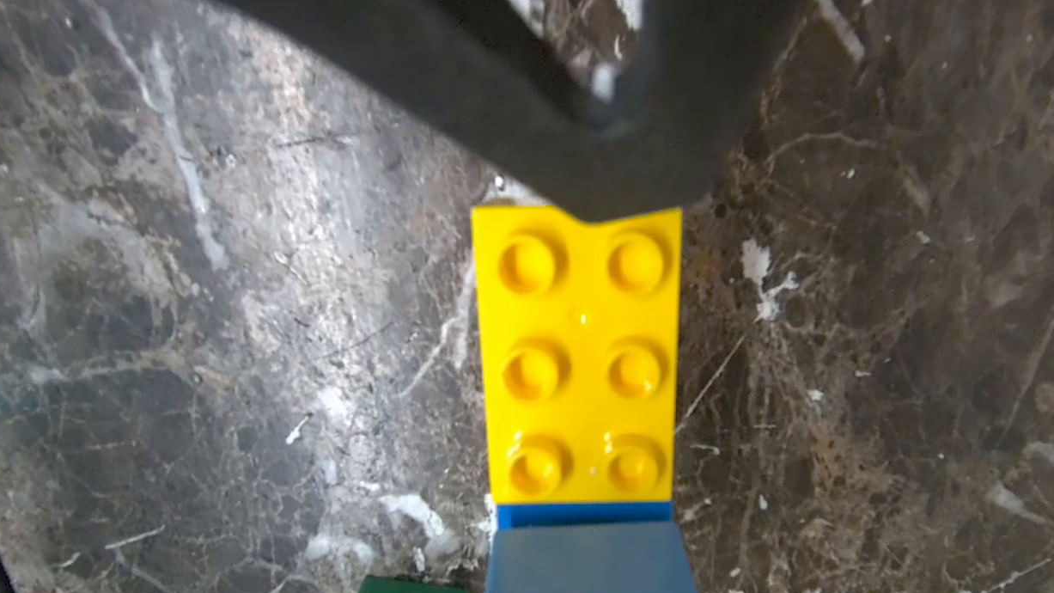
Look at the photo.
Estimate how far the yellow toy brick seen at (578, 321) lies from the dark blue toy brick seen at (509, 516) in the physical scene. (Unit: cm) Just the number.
3.5
